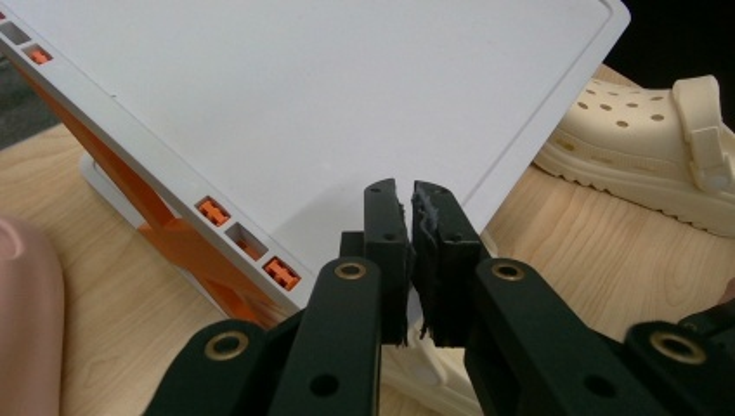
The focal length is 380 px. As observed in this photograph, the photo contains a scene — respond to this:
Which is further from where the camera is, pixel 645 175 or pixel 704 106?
pixel 645 175

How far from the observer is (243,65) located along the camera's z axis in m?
0.135

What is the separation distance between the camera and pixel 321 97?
135mm

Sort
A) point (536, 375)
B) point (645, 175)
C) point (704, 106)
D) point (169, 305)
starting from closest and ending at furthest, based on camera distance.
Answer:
point (536, 375) → point (169, 305) → point (704, 106) → point (645, 175)

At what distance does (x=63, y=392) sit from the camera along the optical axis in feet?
0.712

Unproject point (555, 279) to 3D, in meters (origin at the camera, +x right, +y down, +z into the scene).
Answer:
(0.156, 0.059, 0.311)

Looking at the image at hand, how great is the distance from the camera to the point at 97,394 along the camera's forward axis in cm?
21.9

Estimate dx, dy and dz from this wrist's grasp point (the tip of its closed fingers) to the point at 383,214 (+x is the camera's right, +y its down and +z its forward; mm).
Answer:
(-6, -1, -25)

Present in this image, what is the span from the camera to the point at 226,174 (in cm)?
11.2

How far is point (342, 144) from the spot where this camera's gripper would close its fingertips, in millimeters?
33

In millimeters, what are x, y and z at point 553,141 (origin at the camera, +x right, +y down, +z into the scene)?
(174, -63, 350)

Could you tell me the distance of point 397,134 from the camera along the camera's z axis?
0.133m

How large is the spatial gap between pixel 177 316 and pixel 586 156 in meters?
0.362

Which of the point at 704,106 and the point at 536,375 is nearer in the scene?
the point at 536,375

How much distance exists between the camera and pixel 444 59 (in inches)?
6.22

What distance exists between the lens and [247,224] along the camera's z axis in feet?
0.337

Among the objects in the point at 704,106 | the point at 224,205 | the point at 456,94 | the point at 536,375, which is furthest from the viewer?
the point at 704,106

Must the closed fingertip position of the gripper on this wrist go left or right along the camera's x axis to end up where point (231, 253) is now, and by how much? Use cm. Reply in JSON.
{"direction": "left", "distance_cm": 4.7}

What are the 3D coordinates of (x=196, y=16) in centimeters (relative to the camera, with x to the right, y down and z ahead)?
(-6.5, -7.3, 14.3)

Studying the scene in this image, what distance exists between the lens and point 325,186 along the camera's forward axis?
0.104 m

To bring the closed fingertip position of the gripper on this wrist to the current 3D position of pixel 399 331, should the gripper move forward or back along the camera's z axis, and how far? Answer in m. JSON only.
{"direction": "back", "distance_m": 0.028}

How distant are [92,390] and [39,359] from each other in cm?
3.3

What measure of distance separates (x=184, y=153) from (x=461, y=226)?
0.084m

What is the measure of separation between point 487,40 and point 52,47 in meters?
0.167

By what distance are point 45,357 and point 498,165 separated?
10.39 inches

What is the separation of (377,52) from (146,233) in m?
0.192
